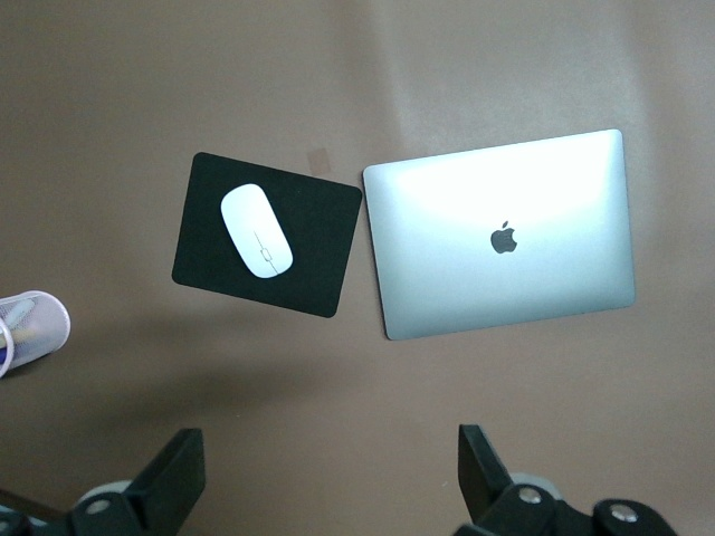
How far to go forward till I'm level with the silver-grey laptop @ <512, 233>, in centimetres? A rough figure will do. 35 cm
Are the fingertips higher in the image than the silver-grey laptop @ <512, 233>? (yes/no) No
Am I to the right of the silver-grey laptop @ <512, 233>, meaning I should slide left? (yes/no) No
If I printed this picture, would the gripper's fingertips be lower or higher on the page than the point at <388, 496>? Higher
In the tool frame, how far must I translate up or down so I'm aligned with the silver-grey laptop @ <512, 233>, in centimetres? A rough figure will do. Up 8 cm
